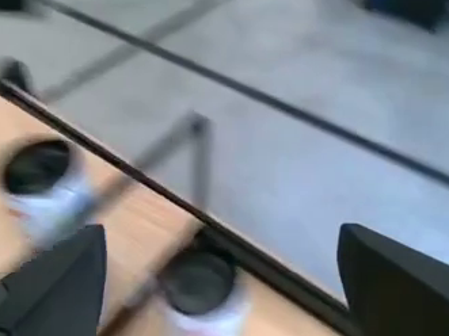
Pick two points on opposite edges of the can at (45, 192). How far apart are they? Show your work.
Real size ≈ 5.0 cm
Edge pixels: (8, 203), (86, 181)
Size in pixels = √((86 − 8)² + (203 − 181)²) = 81 px
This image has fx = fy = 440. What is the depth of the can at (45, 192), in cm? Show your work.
Distance = focal length × real size / size in pixels = 440 × 5.0 / 81 = 27.2 cm
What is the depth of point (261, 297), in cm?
43.5
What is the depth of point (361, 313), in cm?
9.5
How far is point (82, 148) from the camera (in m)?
0.53
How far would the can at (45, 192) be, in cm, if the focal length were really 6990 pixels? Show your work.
Distance = focal length × real size / size in pixels = 6990 × 5.0 / 81 = 431.5 cm
